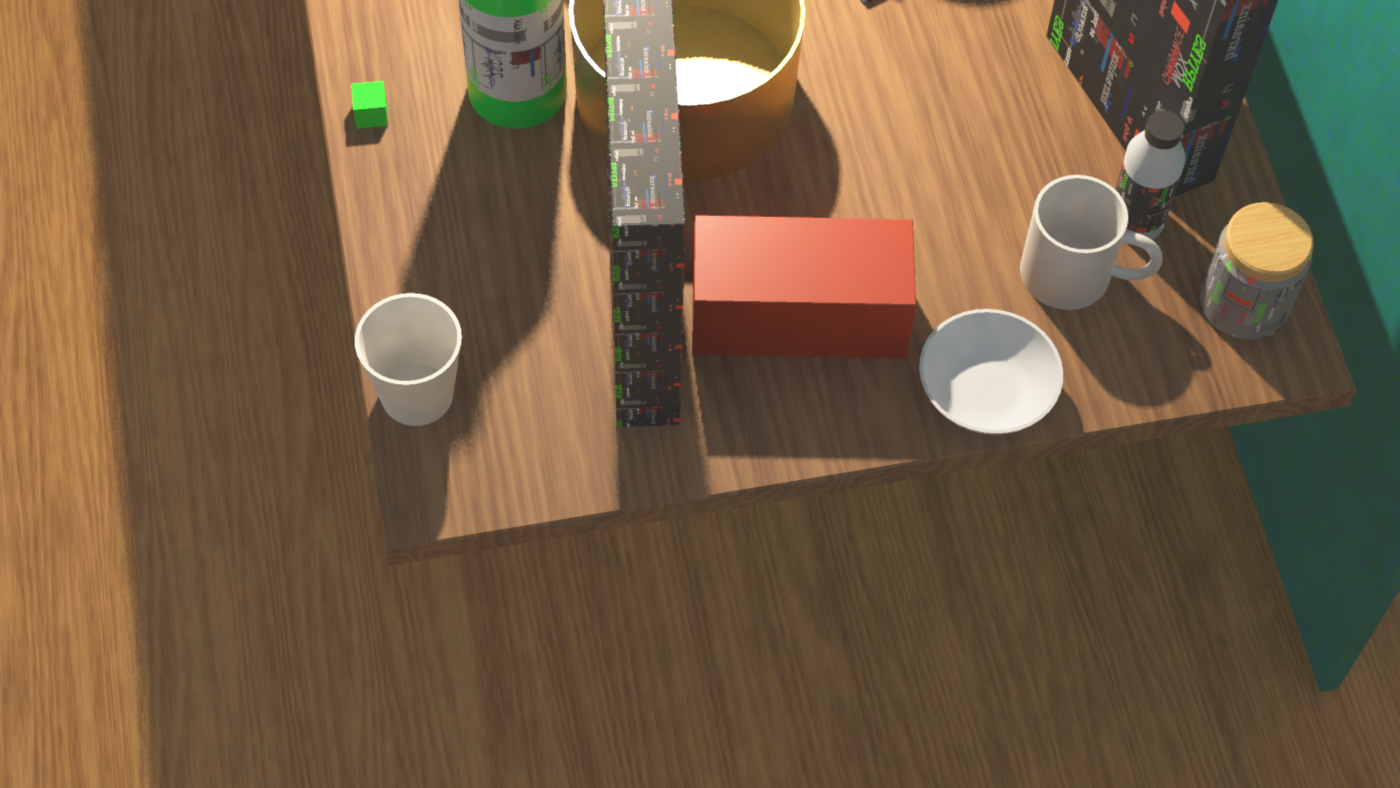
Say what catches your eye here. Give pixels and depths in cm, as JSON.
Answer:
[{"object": "block", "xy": [369, 104], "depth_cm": 212.9}, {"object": "mug", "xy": [1081, 227], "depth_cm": 209.1}]

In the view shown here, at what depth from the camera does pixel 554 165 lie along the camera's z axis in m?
2.13

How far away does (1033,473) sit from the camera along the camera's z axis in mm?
2766

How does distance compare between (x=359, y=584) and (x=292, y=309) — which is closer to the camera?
(x=359, y=584)

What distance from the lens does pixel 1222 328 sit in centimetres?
205.3

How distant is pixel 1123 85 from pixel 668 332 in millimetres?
501

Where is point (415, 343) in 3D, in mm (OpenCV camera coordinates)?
(-233, -41, 2007)

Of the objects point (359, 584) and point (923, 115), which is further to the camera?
point (359, 584)

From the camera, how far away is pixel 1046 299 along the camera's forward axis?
206.8 cm

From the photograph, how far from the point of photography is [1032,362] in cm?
203.1

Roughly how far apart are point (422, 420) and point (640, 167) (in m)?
0.34

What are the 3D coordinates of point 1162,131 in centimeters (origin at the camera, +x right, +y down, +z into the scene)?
(37.7, -21.4, 199.8)

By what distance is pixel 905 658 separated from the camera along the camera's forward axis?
2650mm

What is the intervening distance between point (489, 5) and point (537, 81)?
112 millimetres

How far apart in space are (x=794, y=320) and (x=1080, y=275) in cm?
24.3

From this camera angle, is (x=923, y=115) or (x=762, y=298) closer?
(x=762, y=298)

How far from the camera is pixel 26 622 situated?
265.1 centimetres

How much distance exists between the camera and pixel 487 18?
2025mm
